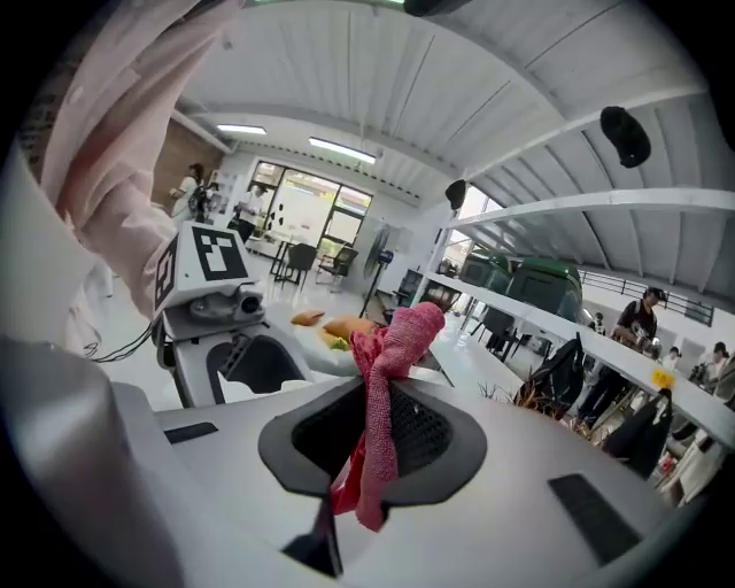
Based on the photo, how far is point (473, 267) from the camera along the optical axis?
3.076 ft

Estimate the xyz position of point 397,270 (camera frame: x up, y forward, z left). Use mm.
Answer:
(590, 4260, -542)

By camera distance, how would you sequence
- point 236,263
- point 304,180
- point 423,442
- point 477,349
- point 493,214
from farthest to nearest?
point 304,180
point 477,349
point 493,214
point 236,263
point 423,442

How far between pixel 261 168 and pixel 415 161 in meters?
4.162

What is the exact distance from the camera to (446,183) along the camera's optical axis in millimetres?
2644

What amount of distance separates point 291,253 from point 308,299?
0.818 metres

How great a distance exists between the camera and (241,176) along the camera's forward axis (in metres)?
3.369

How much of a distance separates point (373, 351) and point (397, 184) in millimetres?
4543

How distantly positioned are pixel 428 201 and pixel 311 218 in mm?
2944

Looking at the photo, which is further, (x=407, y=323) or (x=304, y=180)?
(x=304, y=180)

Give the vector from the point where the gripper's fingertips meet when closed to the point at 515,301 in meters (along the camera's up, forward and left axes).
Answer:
(0.027, 0.415, -0.501)

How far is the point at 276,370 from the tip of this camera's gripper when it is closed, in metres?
0.119

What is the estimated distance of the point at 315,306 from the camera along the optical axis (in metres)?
2.641

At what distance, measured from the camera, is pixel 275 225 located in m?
4.162

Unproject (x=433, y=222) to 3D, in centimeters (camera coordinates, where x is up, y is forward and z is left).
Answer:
(182.3, 408.9, -145.0)

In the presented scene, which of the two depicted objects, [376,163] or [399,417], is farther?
[376,163]

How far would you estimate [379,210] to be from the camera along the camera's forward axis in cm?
403.8

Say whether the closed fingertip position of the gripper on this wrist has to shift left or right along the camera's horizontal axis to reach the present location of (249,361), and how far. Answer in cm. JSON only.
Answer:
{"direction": "left", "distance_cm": 11.8}

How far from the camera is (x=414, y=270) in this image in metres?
4.303

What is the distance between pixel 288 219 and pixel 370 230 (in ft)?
7.315

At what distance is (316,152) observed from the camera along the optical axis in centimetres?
328.3

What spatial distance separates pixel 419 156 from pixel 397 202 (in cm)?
177.0

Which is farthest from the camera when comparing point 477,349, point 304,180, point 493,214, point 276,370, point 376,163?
point 304,180

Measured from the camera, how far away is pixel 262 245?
12.579 ft

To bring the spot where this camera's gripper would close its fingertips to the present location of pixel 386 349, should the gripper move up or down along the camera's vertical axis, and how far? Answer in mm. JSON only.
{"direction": "up", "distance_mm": 20}

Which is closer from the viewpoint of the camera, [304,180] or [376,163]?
[376,163]

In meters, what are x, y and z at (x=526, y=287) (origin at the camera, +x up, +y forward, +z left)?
(0.027, 0.593, -0.629)
